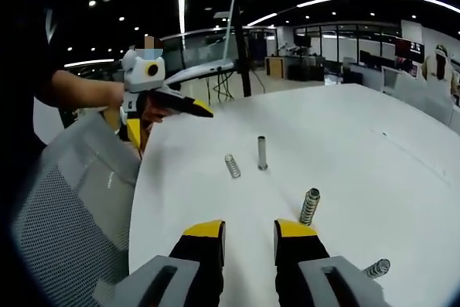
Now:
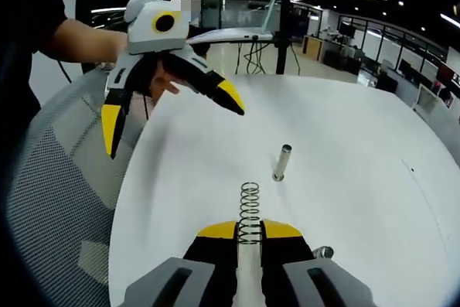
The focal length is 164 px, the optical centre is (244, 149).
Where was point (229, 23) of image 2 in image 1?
[192, 62]
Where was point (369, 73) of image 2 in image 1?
[334, 75]
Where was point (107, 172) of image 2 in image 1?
[116, 198]
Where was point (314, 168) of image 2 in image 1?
[292, 156]
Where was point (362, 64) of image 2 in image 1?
[325, 69]
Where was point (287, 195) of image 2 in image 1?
[274, 178]
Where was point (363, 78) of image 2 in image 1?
[330, 81]
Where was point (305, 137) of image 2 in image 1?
[279, 137]
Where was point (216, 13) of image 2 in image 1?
[178, 55]
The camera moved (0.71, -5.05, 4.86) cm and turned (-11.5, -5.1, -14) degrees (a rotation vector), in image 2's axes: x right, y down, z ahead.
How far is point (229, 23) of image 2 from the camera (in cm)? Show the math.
Same point in image 1: (192, 62)
Lens distortion: too large to triangulate
Depth: about 407.1 cm
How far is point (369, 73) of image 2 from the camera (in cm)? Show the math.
Same point in image 1: (334, 75)
Lens distortion: too large to triangulate
Depth: about 369.7 cm
